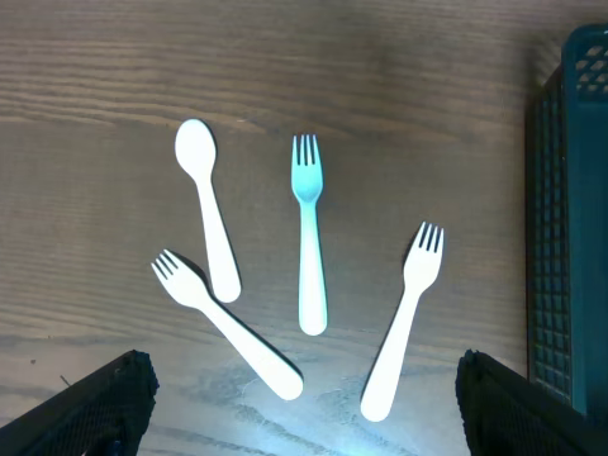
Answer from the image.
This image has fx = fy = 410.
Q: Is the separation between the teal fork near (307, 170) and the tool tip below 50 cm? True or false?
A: true
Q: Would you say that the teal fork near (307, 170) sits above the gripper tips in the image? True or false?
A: true
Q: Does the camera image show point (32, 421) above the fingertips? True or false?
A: false
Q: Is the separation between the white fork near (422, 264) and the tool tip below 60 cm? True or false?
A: true
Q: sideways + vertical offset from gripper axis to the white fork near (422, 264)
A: right by 9.6 cm, down by 9.5 cm
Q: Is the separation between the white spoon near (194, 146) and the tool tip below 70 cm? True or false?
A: true
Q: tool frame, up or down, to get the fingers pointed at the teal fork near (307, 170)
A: down
